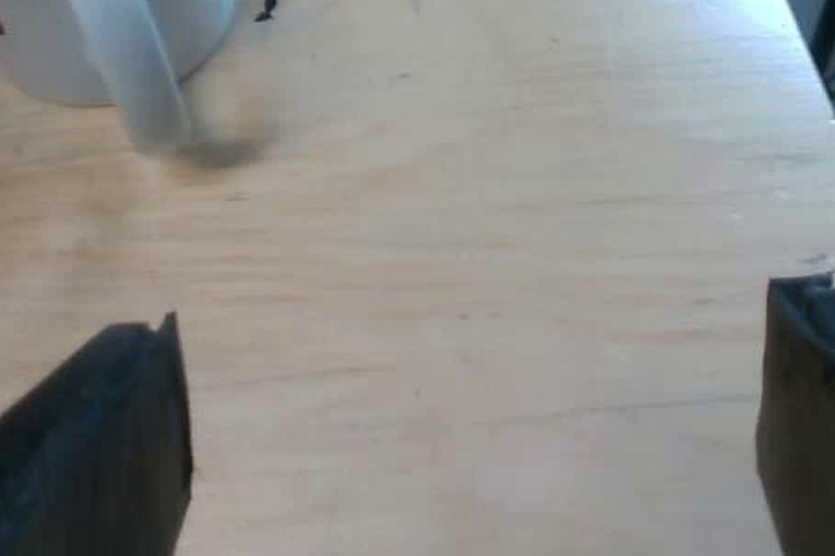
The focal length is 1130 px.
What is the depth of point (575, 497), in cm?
27.1
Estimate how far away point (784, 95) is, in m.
0.337
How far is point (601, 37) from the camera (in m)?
0.354
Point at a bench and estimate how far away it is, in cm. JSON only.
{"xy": [538, 150], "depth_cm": 33.0}
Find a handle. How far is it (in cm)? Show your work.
Pixel: (113, 30)
Opposite edges: (79, 32), (146, 5)
Size in the image = √((146 − 79)² + (32 − 5)²) = 72 px
Real size ≈ 1.7 cm
Depth = focal length × real size / size in the image = 1130 × 1.7 / 72 = 26.7 cm
